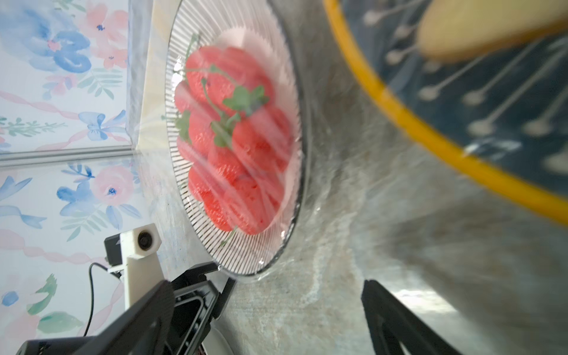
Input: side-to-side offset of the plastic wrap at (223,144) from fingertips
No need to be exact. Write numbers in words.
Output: left three centimetres
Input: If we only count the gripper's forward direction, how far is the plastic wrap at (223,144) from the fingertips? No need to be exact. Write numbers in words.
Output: seven centimetres
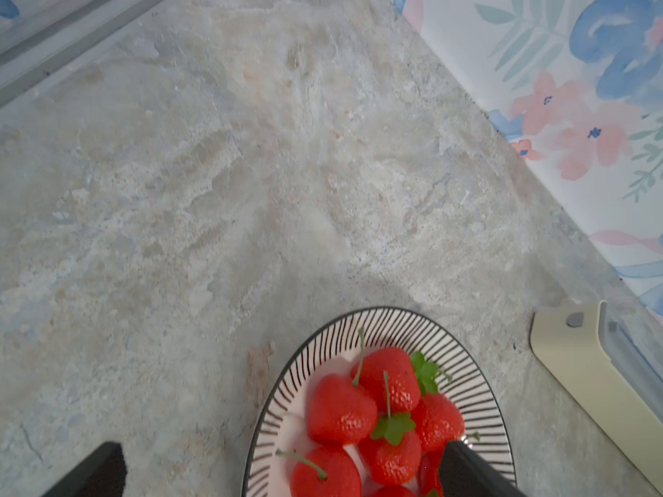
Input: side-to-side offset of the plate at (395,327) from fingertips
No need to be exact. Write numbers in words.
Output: right seven centimetres
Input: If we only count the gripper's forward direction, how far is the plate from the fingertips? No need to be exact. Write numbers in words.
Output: eleven centimetres
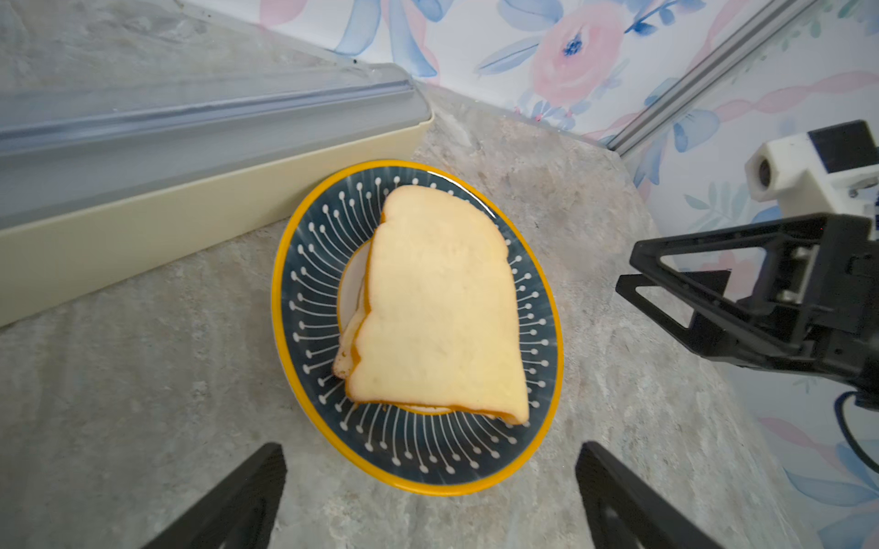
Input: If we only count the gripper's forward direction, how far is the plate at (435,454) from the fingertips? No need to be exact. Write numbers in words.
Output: five centimetres
